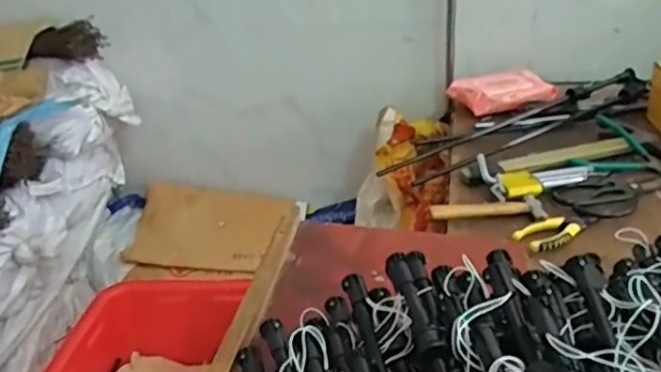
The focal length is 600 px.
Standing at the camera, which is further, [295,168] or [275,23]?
[295,168]

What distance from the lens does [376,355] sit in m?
0.51

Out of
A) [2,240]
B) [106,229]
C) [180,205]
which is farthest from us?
[180,205]

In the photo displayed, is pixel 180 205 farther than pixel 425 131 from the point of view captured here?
Yes

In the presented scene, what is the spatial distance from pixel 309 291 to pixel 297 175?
97.2 cm

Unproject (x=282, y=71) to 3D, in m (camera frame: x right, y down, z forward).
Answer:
(-0.114, -0.268, 1.402)

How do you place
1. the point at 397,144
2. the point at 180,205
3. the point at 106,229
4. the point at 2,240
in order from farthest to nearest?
the point at 180,205 > the point at 106,229 > the point at 397,144 > the point at 2,240

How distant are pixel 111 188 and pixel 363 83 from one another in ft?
2.13

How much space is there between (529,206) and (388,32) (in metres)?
0.70

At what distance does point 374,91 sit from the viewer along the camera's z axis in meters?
1.50

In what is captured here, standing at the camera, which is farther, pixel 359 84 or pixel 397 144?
pixel 359 84

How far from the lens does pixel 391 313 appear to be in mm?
549

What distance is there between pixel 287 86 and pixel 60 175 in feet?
1.79

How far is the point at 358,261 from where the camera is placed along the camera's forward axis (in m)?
0.71

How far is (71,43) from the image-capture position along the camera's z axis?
117.0cm

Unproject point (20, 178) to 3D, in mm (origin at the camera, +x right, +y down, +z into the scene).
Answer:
(-617, -14, 1187)

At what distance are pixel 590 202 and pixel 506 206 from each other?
115mm

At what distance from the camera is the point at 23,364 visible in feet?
3.76

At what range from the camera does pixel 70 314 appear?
50.90 inches

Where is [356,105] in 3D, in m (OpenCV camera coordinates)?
(0.066, -0.204, 1.519)

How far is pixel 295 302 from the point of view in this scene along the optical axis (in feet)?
2.20

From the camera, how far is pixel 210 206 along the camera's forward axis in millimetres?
1540

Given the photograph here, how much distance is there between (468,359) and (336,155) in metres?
1.18
